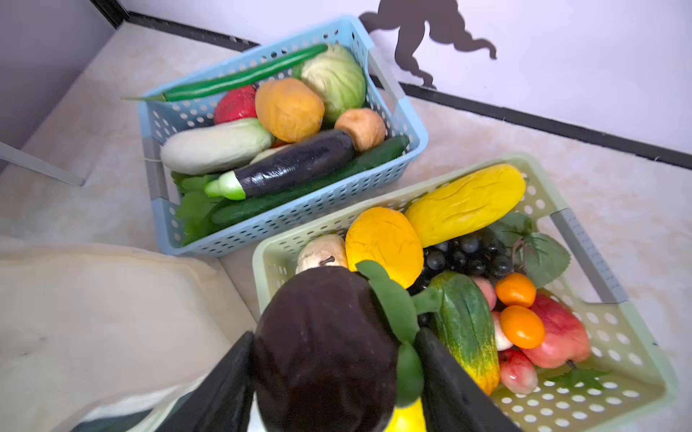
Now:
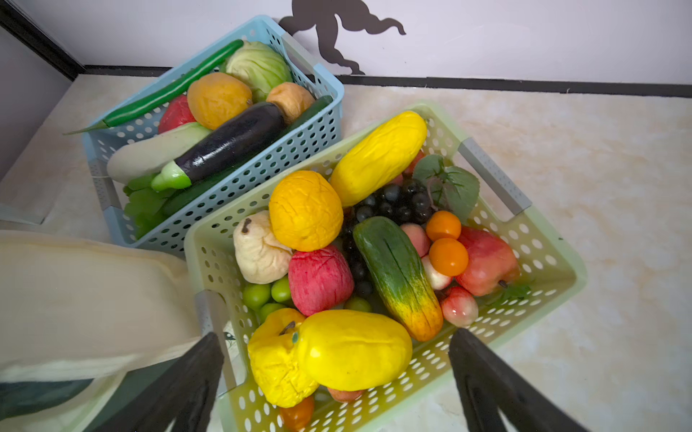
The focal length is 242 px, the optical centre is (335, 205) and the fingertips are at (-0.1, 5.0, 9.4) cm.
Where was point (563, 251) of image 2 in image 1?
[655, 357]
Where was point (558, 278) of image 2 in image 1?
[638, 379]
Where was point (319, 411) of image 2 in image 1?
out of view
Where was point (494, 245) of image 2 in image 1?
[568, 323]
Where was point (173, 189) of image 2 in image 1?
[225, 198]
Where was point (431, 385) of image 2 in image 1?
out of view
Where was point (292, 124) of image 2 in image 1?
[361, 155]
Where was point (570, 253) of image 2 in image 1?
[663, 362]
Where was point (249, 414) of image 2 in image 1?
out of view
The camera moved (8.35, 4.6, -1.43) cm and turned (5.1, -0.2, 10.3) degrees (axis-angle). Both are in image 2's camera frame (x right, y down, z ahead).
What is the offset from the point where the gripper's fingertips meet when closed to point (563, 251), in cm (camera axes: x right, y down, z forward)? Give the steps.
Match in image 1: (655, 357)
Lens distortion: small
Without the rotation = (655, 357) rotated by (-5.1, 0.2, -10.3) degrees = (699, 325)
Disparity in x = 699 - 563 = 136 px
Pixels from centre = 699 - 335 = 364 px
Depth = (focal length * move right - pixels from centre * move ahead) / disparity = (242 * 8.35 - 364 * (-1.43)) / 136 = (2020.7 - (-520.52)) / 136 = 2541.22 / 136 = 18.7 cm
Right of the camera ≈ 17.6 cm
Down from the camera ≈ 3.4 cm
From the fingertips = (right, down, depth) - fingertips = (17.6, 3.4, 18.7) - (-0.1, 5.0, 9.4) = (17.7, -1.6, 9.3) cm
Between the fingers? no
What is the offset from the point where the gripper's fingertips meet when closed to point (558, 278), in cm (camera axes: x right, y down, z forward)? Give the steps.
Match in image 1: (638, 379)
Lens distortion: small
Without the rotation = (638, 379) rotated by (-5.1, 0.2, -10.3) degrees = (689, 352)
Disparity in x = 689 - 558 = 131 px
Pixels from centre = 689 - 335 = 354 px
Depth = (focal length * move right - pixels from centre * move ahead) / disparity = (242 * 8.35 - 354 * (-1.43)) / 131 = (2020.7 - (-506.22)) / 131 = 2526.92 / 131 = 19.3 cm
Right of the camera ≈ 17.8 cm
Down from the camera ≈ 5.5 cm
From the fingertips = (right, down, depth) - fingertips = (17.8, 5.5, 19.3) - (-0.1, 5.0, 9.4) = (17.9, 0.5, 9.9) cm
Between the fingers? no
